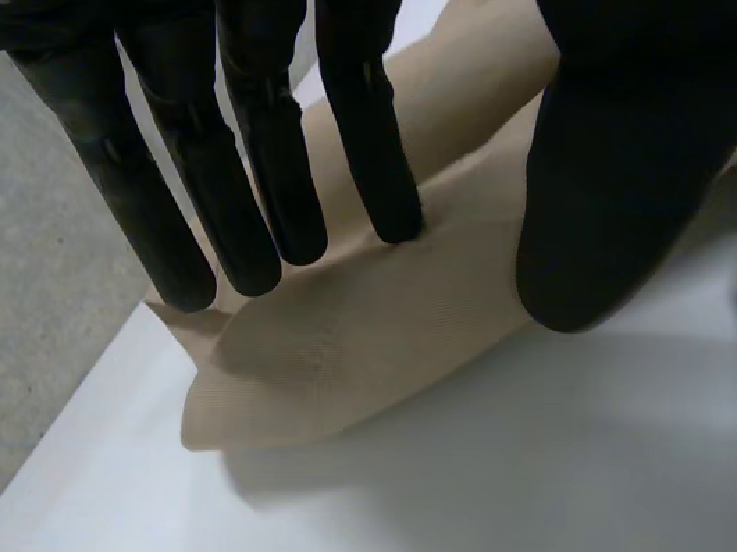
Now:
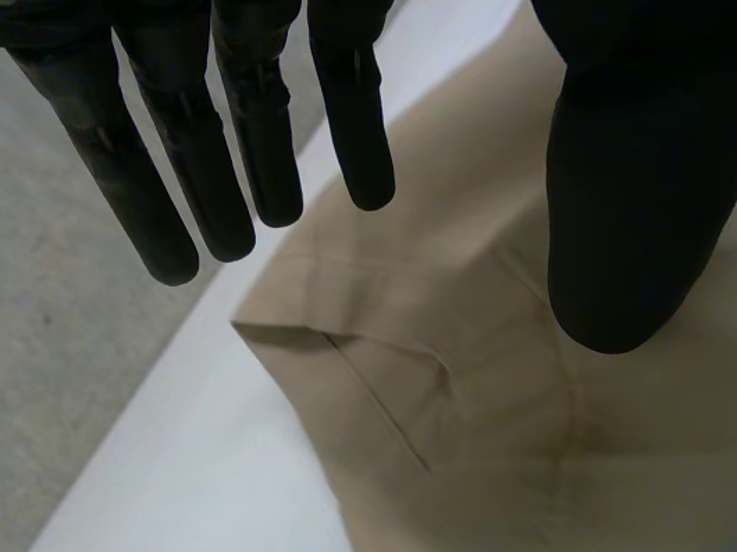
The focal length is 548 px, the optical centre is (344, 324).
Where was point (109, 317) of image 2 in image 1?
[16, 351]
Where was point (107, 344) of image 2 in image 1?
[14, 380]
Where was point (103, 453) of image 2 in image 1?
[6, 499]
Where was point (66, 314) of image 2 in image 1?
out of view
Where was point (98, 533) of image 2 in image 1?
out of view
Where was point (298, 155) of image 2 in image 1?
hidden
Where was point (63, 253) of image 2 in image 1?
out of view
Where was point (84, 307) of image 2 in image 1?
out of view
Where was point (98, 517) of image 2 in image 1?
out of view
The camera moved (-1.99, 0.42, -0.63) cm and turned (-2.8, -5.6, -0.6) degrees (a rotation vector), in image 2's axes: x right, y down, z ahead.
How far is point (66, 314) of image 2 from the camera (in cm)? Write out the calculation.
Match in image 1: out of view, so can't triangulate
Estimated depth ≈ 47.9 cm
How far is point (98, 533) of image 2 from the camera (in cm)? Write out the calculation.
Match in image 1: out of view, so can't triangulate
Estimated depth ≈ 37.0 cm
